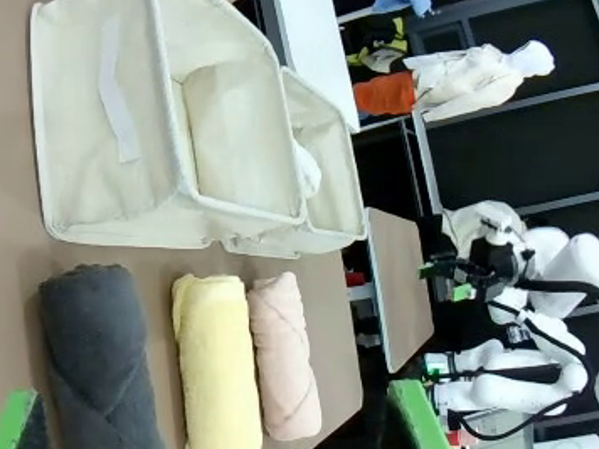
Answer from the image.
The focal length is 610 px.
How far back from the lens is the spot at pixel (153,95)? 43.5 cm
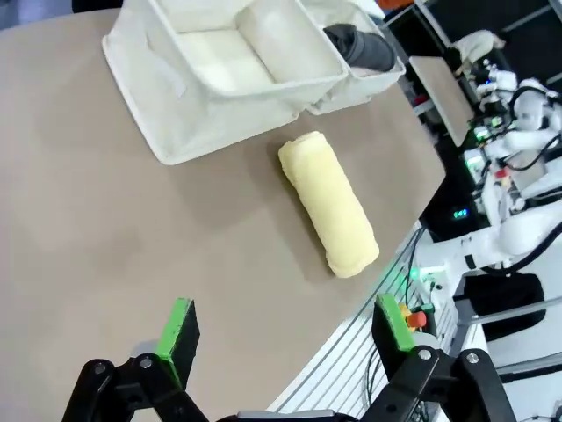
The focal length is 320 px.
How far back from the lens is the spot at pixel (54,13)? 107.0 cm
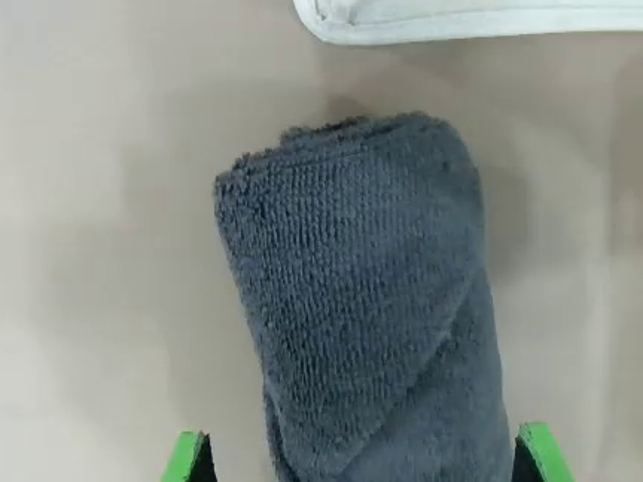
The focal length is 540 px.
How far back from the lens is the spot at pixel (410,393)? 14.9 cm
